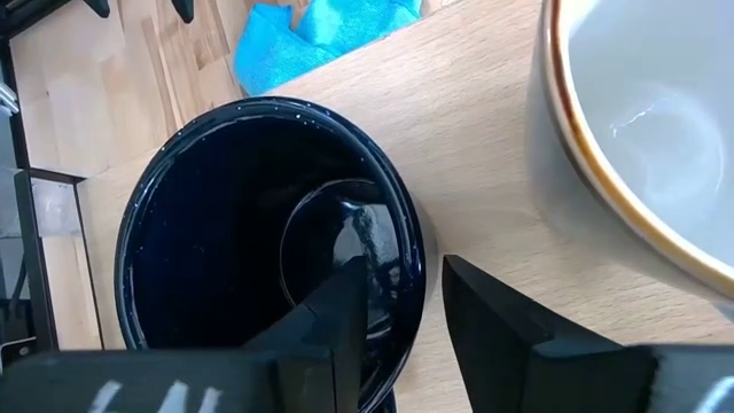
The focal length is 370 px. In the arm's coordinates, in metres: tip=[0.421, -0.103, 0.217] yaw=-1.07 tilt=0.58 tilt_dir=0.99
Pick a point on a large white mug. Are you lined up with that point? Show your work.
Large white mug: at (642, 126)
Going straight down, the gripper lands at: (408, 270)
Error right in the image ~ 0.091 m
Error up in the image ~ 0.063 m
Image right, in the arm's axes = (cos(yaw), sin(yaw)) = (cos(-1.07), sin(-1.07)) = (0.480, -0.877)
Image up, in the arm's axes = (-sin(yaw), cos(yaw)) = (0.877, 0.480)
Move = error right * image right + error up * image up = 0.091 * (0.480, -0.877) + 0.063 * (0.877, 0.480) = (0.099, -0.050) m
New position = tip + move = (0.421, -0.103) + (0.099, -0.050) = (0.520, -0.153) m
Length of the move = sqrt(0.099**2 + (-0.050)**2) = 0.111 m
Lined up (within 0.02 m)? 0.111 >= 0.02, so no
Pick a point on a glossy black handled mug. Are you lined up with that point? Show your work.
Glossy black handled mug: at (270, 240)
Going straight down, the gripper lands at: (408, 270)
Error right in the image ~ -0.074 m
Error up in the image ~ 0.012 m
Image right, in the arm's axes = (cos(yaw), sin(yaw)) = (cos(-1.07), sin(-1.07)) = (0.480, -0.877)
Image up, in the arm's axes = (-sin(yaw), cos(yaw)) = (0.877, 0.480)
Move = error right * image right + error up * image up = -0.074 * (0.480, -0.877) + 0.012 * (0.877, 0.480) = (-0.025, 0.071) m
New position = tip + move = (0.421, -0.103) + (-0.025, 0.071) = (0.396, -0.032) m
Length of the move = sqrt((-0.025)**2 + 0.071**2) = 0.075 m
Lined up (within 0.02 m)? 0.075 >= 0.02, so no
